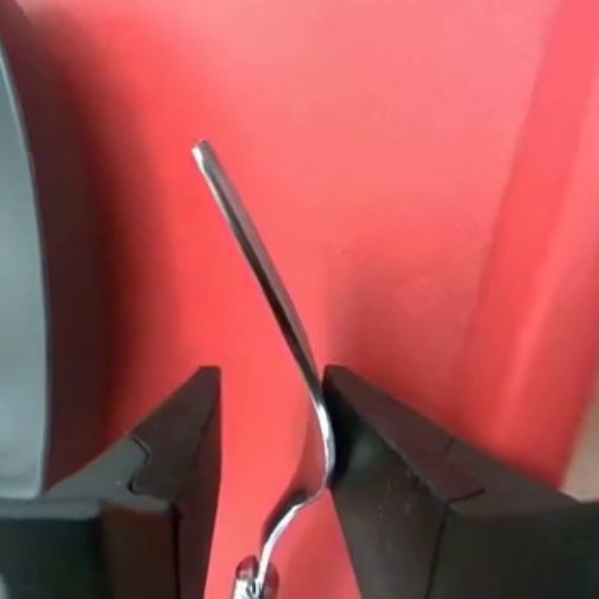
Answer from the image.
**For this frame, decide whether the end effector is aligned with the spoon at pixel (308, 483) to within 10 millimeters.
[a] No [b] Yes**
a

